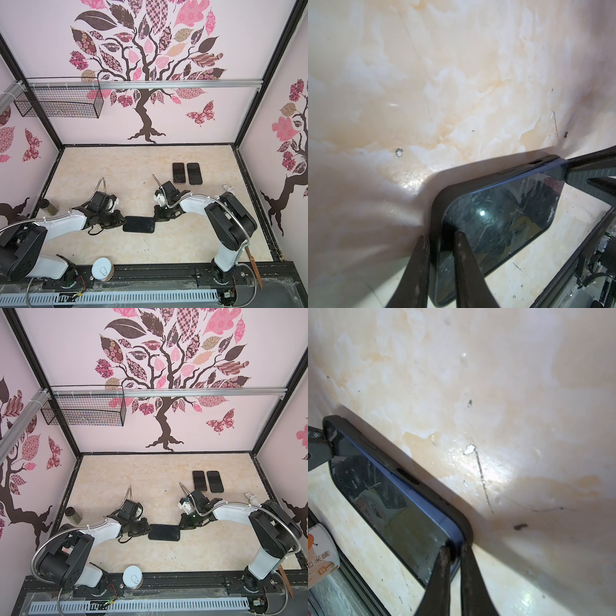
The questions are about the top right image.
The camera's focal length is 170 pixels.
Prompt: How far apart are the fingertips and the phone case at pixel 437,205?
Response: It measures 2.2 centimeters.

